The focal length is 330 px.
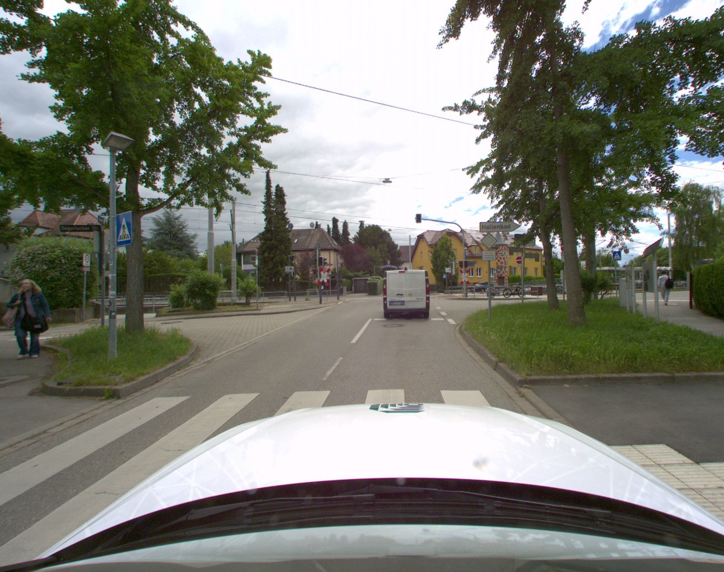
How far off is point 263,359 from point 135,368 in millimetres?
2089

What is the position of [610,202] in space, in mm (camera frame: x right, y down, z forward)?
(9124, -3006, 11123)

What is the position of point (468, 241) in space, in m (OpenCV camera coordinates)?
(19.38, -7.97, 57.26)

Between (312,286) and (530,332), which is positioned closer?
(530,332)

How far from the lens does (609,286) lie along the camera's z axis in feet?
52.2

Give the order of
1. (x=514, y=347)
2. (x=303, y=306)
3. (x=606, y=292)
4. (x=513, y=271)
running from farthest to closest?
(x=513, y=271) > (x=303, y=306) > (x=606, y=292) > (x=514, y=347)

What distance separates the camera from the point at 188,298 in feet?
61.8

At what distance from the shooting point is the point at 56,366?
7.11m

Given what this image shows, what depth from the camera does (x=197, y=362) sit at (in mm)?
7192

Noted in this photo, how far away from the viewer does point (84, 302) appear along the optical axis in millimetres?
16826

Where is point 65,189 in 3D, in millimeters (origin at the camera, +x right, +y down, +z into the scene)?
(-6931, -2248, 8406)

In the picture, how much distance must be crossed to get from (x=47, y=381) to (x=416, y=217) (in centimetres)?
2191

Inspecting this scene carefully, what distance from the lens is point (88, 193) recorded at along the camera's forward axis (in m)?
8.38

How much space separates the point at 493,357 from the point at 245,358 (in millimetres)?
5036

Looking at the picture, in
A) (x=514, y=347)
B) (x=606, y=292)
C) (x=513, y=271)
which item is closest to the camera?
(x=514, y=347)

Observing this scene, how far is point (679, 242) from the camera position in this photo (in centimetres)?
4207

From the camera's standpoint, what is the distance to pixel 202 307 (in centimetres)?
1895

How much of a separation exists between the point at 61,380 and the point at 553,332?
324 inches

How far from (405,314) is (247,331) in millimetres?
5534

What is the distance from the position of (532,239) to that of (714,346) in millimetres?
8894

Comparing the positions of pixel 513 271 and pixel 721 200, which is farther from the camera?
pixel 513 271

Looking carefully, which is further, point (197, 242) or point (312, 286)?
point (197, 242)

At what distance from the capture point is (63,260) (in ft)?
52.9
